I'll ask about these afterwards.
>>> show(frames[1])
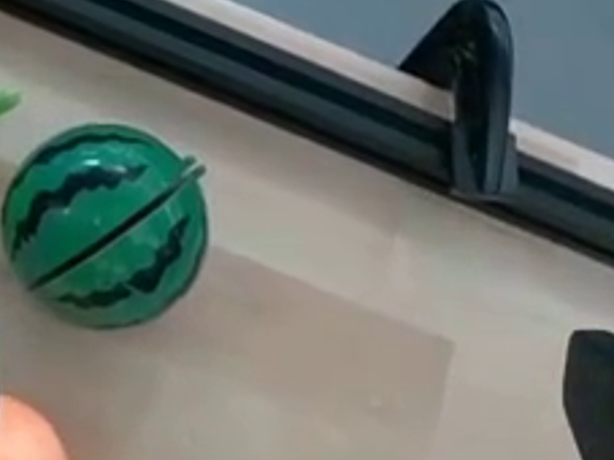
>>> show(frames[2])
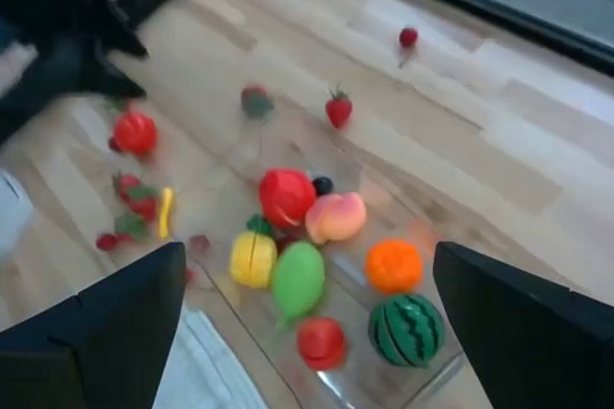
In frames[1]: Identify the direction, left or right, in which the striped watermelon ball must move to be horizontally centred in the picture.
right
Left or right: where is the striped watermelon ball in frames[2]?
right
